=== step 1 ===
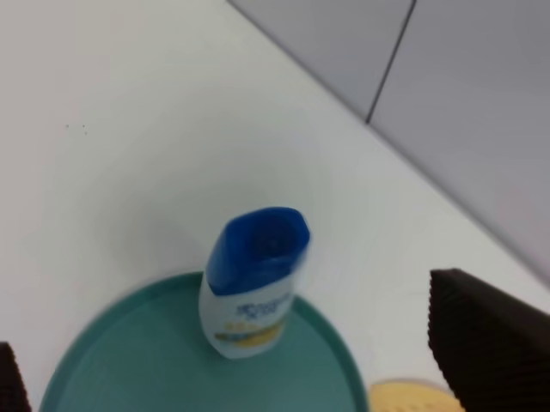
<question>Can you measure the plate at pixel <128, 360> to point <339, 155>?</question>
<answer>25.8cm</answer>
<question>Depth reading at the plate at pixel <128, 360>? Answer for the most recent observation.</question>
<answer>36.5cm</answer>
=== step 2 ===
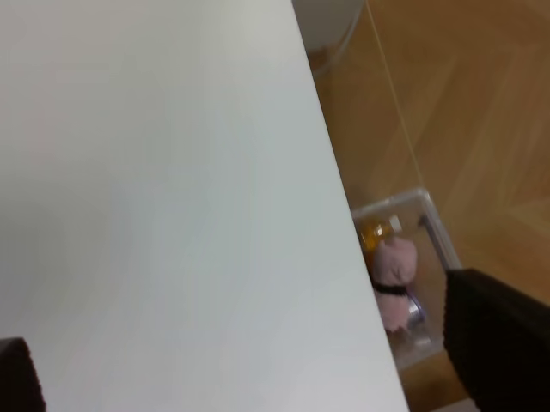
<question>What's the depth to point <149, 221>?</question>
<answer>36.5cm</answer>
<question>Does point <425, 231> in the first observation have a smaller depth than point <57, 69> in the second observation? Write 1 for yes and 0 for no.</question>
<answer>0</answer>
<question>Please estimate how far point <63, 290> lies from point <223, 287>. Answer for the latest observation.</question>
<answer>10.6cm</answer>
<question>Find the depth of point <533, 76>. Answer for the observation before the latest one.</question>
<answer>38.7cm</answer>
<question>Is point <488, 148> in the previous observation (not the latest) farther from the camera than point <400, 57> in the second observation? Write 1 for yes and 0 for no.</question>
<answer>0</answer>
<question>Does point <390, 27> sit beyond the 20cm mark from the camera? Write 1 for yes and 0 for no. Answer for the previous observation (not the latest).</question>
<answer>1</answer>
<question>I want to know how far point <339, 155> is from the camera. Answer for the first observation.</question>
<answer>48.9cm</answer>
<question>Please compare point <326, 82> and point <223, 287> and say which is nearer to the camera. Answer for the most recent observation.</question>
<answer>point <223, 287></answer>
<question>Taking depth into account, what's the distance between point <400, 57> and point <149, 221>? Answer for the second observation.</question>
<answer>98.7cm</answer>
